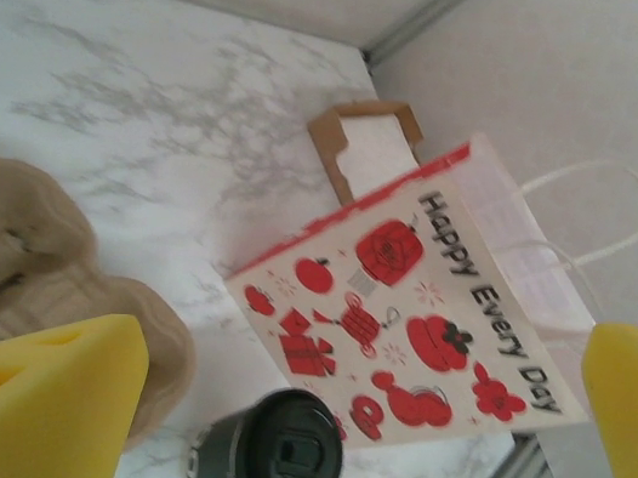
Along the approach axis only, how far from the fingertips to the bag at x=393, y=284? 21.5 cm
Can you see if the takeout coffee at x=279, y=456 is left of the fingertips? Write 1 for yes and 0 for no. 1
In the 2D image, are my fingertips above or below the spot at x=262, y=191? below
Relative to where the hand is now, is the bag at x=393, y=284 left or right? right
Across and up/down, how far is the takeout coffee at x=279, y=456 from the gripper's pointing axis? left: 5.6 cm and down: 22.7 cm
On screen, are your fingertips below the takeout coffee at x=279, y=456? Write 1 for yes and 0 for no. 0
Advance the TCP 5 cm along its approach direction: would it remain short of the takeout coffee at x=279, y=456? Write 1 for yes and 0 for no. 1
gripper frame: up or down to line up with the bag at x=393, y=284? down
